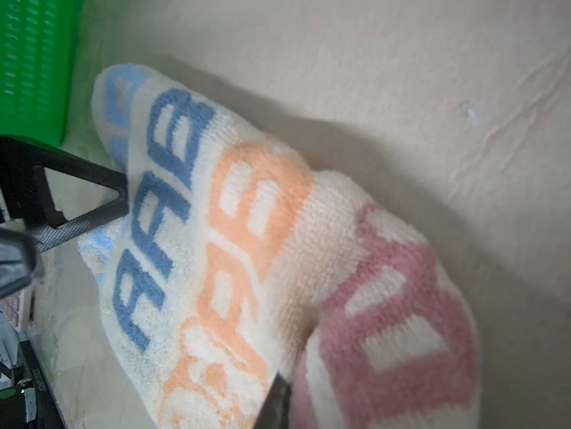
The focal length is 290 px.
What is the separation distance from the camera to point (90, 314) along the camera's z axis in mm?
271

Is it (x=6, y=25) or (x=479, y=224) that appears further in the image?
(x=6, y=25)

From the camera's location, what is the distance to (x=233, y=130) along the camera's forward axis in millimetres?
112

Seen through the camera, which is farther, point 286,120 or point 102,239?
point 102,239

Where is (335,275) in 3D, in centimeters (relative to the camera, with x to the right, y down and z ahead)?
(1.5, 1.7, 8.3)

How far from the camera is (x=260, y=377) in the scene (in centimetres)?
11.2

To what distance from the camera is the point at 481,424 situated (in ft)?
0.229

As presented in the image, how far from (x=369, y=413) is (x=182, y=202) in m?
0.113

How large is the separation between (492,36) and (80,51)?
0.357 m

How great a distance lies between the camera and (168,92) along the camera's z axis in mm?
143

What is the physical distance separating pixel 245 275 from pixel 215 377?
0.056m

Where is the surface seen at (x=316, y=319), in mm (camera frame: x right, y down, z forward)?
(10, 30, 85)

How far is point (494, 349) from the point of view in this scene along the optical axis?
6.8 centimetres

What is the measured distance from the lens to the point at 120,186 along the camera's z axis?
0.188 m

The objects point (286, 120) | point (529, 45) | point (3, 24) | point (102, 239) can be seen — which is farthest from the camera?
point (3, 24)

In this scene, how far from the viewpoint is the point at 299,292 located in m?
0.088

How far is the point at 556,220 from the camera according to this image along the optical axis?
60mm

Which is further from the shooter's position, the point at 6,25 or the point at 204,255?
the point at 6,25

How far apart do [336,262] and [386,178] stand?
29 mm

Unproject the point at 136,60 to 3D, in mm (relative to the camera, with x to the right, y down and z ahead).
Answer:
(-102, -100, 213)

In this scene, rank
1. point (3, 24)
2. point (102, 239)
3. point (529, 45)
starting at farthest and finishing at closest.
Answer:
point (3, 24) → point (102, 239) → point (529, 45)

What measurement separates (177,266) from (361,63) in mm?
119

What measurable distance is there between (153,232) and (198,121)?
72 mm
